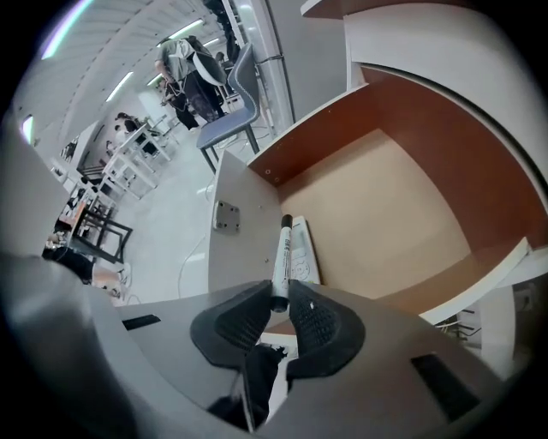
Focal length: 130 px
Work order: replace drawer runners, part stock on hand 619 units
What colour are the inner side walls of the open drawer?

The inner side walls of the drawer are reddish brown.

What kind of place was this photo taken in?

It was taken indoors, in a brightly lit room with a pale floor, tables and chairs.

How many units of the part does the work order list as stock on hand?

The work order lists 619 units on hand.

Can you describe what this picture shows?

A gripper holds a white pen-like object with a dark end over an open drawer that has a white remote-like item in it, with a chair, tables and people in the room behind.

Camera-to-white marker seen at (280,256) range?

125 mm

